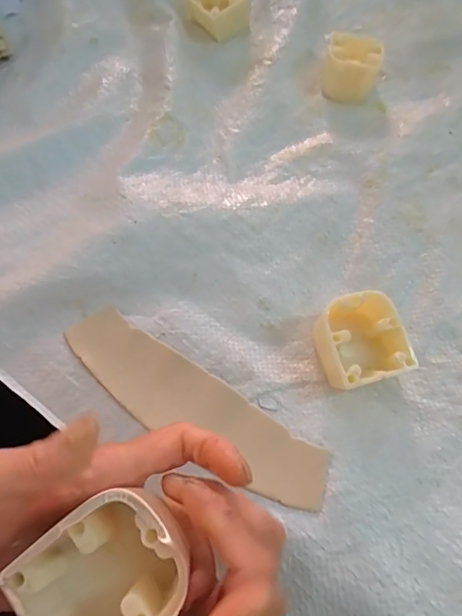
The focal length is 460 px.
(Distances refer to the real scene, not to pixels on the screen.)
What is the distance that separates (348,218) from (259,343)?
0.417 feet

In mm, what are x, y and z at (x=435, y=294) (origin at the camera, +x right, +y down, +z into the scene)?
(147, -10, 329)

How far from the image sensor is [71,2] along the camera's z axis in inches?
17.31

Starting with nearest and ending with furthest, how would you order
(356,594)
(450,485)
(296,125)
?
(356,594)
(450,485)
(296,125)

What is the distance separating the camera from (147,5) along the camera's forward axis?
0.455m

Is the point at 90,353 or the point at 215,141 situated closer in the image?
the point at 90,353

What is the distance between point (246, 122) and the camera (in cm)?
39.8

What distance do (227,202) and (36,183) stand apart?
0.151 meters

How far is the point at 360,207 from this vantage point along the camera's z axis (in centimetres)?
35.8

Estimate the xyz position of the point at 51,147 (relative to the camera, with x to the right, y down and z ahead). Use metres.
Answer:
(-0.144, -0.128, 0.365)

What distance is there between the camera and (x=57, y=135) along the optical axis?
37.2 centimetres

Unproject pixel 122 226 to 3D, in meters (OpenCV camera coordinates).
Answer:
(-0.076, -0.058, 0.322)

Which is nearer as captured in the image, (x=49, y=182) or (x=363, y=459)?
(x=363, y=459)

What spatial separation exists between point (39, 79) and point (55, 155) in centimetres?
9.6

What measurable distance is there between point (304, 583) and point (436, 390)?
0.144 metres

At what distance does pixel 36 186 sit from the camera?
0.354 meters

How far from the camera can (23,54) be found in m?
0.418

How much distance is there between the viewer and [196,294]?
319 millimetres

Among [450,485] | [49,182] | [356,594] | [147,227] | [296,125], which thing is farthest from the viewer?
[296,125]

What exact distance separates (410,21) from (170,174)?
33.5 cm

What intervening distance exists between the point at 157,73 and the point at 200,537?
0.381 metres

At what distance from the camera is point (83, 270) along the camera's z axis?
0.311 metres
